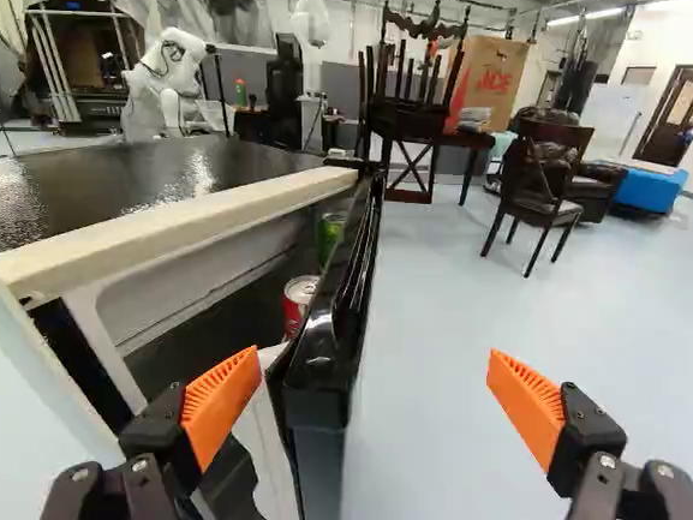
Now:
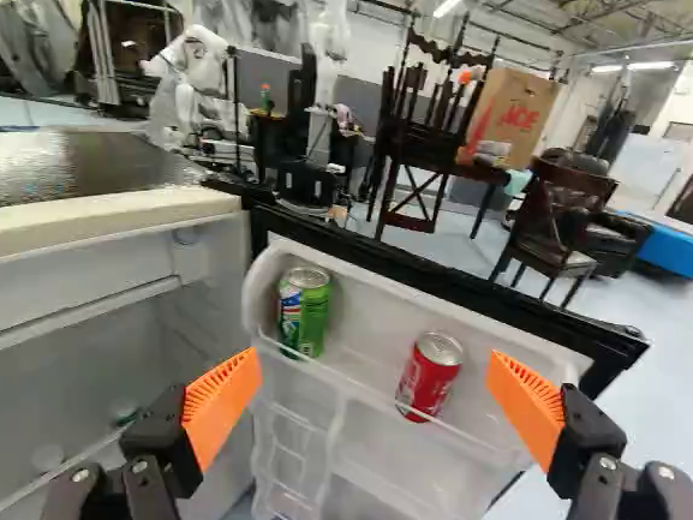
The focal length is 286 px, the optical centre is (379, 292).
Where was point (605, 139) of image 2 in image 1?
[571, 92]
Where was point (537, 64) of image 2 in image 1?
[493, 24]
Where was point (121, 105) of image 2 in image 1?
[83, 121]
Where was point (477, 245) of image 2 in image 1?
[467, 210]
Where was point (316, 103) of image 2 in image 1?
[305, 92]
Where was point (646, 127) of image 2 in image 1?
[605, 76]
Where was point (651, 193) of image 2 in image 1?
[616, 140]
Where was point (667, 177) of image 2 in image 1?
[629, 122]
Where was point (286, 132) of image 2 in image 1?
[270, 125]
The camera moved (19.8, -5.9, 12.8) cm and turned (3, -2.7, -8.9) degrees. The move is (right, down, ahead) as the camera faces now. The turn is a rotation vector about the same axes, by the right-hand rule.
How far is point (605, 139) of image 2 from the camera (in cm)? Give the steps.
Same point in image 1: (571, 92)
Lens distortion: small
Without the rotation = (571, 92) rotated by (-3, 2.7, 8.9) degrees = (613, 140)
Disparity in x = 613 - 605 = 8 px, too small to triangulate
Depth by eye ~ 334.6 cm
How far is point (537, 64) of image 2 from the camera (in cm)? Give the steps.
Same point in image 1: (493, 24)
Lens distortion: small
Without the rotation = (493, 24) rotated by (-3, 2.7, 8.9) degrees = (542, 66)
Disparity in x = 542 - 537 = 5 px, too small to triangulate
Depth by eye ~ 645.8 cm
